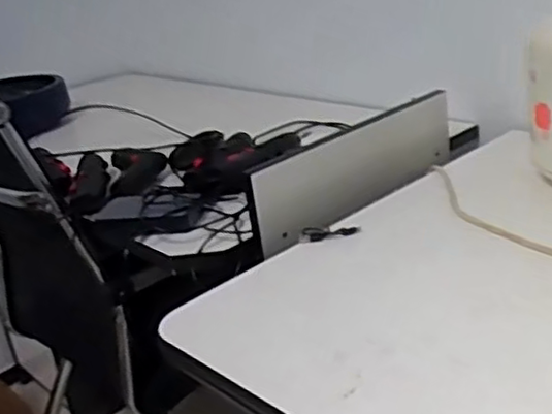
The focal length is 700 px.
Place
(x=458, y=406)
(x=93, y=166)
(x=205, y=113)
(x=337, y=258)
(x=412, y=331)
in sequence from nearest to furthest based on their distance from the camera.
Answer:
(x=458, y=406) < (x=412, y=331) < (x=337, y=258) < (x=93, y=166) < (x=205, y=113)

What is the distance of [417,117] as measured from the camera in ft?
3.246

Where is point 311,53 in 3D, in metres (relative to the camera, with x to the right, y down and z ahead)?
(0.104, -0.456, 2.046)

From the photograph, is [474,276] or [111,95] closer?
[474,276]

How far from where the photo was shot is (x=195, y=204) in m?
0.930

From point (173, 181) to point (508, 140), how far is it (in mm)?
508

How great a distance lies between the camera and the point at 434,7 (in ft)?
6.623

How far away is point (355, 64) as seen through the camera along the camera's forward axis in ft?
6.849

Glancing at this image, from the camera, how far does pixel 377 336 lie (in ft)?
2.072

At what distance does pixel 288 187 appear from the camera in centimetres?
87.2

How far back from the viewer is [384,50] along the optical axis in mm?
2093

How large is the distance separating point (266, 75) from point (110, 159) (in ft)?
3.038

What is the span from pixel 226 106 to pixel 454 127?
36.99 inches

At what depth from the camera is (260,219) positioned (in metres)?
0.850

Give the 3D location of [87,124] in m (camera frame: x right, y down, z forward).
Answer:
(-0.394, -0.175, 1.508)

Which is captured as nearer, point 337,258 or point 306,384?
point 306,384

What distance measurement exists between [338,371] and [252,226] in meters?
0.300

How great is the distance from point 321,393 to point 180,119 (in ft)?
4.204

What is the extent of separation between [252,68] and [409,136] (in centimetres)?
106.6

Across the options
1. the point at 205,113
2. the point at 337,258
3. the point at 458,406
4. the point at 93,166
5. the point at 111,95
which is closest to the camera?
the point at 458,406

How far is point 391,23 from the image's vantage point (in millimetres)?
2050

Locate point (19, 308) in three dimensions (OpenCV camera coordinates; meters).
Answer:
(-0.474, 0.186, 1.366)

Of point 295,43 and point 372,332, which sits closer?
point 372,332
